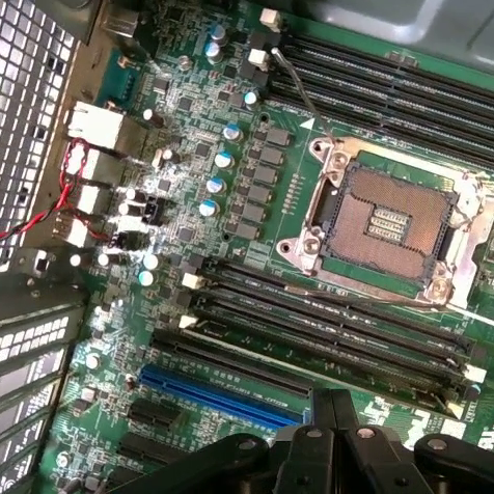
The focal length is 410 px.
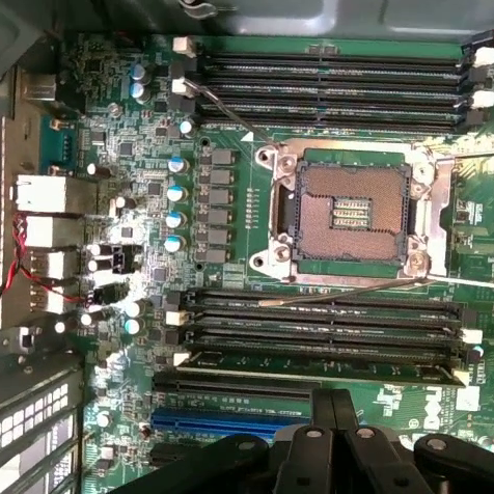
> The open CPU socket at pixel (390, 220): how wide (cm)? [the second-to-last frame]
Maybe 5.8 cm.
